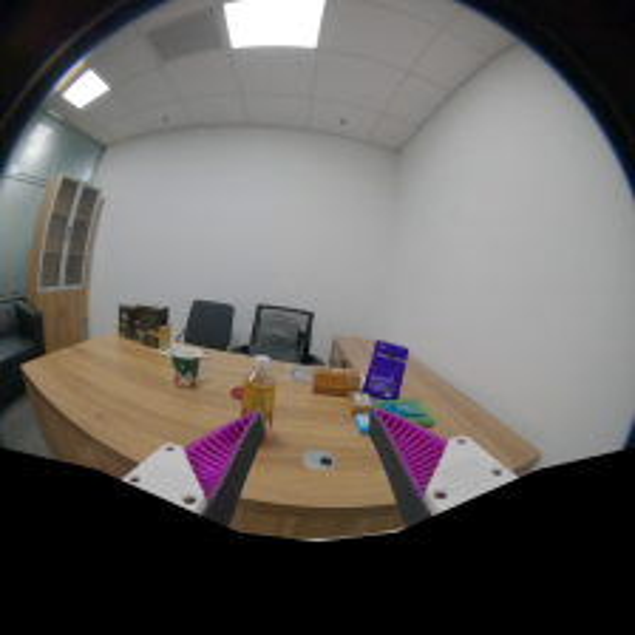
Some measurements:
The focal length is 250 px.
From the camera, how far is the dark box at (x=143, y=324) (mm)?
812 millimeters
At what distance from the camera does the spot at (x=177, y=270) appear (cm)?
190.7 centimeters
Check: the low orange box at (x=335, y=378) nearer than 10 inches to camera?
no
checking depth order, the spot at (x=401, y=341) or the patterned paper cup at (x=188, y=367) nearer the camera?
the patterned paper cup at (x=188, y=367)
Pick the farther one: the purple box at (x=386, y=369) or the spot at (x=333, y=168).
the spot at (x=333, y=168)
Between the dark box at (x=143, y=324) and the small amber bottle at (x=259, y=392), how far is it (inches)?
27.9 inches
